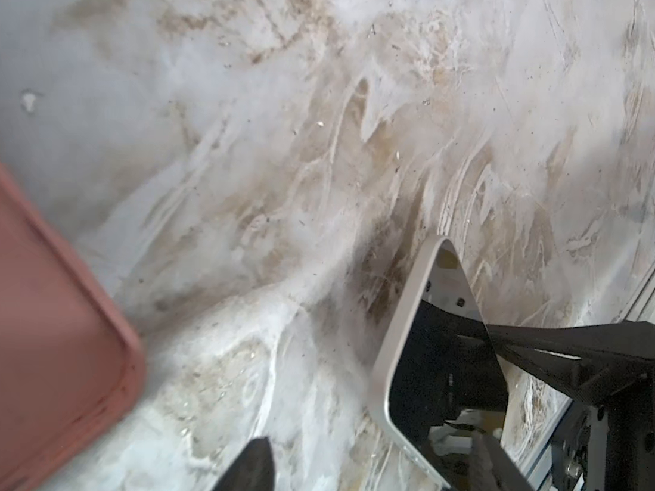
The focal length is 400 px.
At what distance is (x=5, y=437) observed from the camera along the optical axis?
9.9 centimetres

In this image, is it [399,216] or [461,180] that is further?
[461,180]

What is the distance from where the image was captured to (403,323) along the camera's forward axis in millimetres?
140

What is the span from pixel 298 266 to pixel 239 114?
5.0 centimetres

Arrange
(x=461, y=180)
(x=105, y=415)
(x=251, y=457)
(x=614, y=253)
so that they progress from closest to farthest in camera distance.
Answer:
1. (x=251, y=457)
2. (x=105, y=415)
3. (x=461, y=180)
4. (x=614, y=253)

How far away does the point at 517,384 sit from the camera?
0.261m

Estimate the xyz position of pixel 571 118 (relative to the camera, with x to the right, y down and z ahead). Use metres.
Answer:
(0.175, -0.085, 0.266)

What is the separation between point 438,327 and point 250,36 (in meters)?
0.118

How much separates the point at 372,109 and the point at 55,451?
133 mm

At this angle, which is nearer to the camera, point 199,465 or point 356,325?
point 199,465

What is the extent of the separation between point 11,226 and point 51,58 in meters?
0.035

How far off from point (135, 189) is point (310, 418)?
0.313ft

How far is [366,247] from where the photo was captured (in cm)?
15.9

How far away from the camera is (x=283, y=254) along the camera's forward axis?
0.447ft

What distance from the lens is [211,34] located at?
0.113 m

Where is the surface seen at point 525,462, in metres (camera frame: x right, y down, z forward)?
(0.148, 0.150, 0.286)

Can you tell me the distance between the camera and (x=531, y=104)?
22.8 centimetres

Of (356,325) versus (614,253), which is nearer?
(356,325)

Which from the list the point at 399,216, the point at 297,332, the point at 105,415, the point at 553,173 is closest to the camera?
the point at 105,415

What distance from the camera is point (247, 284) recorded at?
0.426ft

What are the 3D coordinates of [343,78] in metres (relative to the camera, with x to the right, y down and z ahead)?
(0.007, -0.055, 0.142)

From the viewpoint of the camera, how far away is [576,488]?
1.104ft

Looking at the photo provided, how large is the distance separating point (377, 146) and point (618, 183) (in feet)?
1.070
